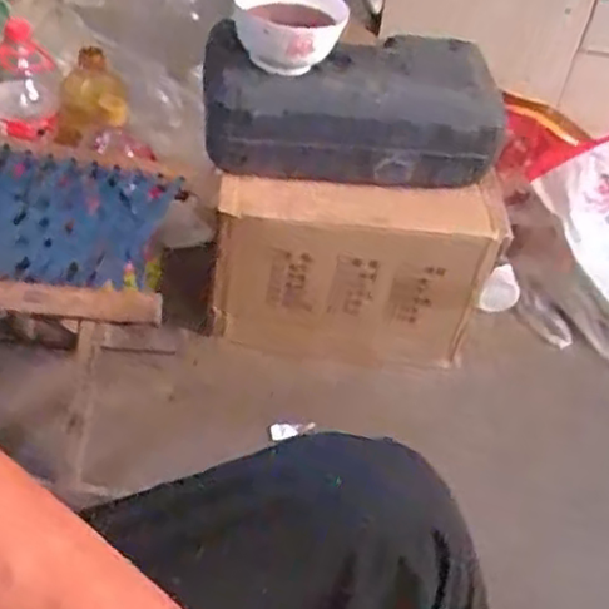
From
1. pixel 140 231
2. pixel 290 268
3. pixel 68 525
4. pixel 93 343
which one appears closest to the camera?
pixel 68 525

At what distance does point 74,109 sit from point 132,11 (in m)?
0.243

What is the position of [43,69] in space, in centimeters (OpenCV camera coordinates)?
(-33.5, -30.0, 106.5)

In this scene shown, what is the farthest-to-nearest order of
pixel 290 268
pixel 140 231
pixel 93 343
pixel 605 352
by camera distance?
pixel 605 352 > pixel 290 268 > pixel 93 343 > pixel 140 231

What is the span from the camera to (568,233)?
1.176m

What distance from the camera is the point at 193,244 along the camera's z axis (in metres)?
1.198

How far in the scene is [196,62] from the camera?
3.943 ft

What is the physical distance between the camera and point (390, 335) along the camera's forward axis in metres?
1.074

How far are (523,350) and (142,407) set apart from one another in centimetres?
53.1

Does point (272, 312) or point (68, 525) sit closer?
point (68, 525)

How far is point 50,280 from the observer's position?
0.731 m

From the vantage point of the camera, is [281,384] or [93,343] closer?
[93,343]

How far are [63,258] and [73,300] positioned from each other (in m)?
0.057

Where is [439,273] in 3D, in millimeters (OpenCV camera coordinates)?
(157, -35, 987)

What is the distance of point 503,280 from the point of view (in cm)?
120.2

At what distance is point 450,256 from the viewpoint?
969 mm

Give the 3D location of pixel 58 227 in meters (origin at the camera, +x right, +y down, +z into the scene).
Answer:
(-0.233, -0.073, 0.780)

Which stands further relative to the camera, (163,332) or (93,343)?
(163,332)

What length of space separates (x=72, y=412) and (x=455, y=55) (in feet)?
1.950

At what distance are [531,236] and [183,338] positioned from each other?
0.550m

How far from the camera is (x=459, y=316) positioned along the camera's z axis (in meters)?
1.055

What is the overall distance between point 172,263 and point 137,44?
0.322 meters

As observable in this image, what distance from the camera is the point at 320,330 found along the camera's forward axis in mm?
1049
